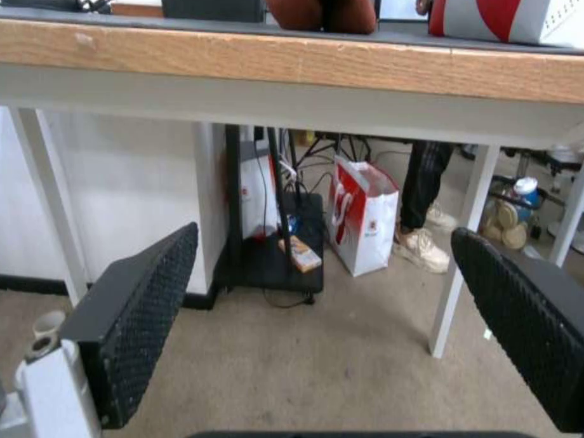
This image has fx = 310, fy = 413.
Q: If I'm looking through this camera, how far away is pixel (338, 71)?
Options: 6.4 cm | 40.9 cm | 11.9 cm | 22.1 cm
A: 22.1 cm
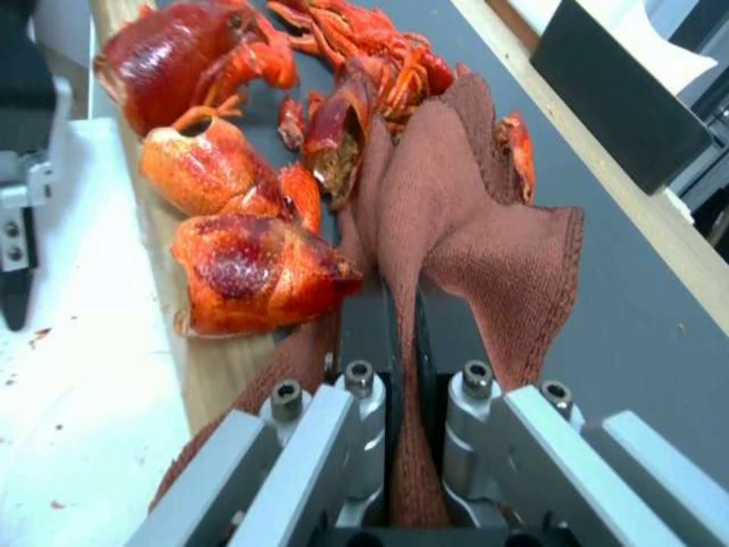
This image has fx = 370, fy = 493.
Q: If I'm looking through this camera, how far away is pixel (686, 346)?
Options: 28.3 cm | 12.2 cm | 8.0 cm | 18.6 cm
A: 28.3 cm
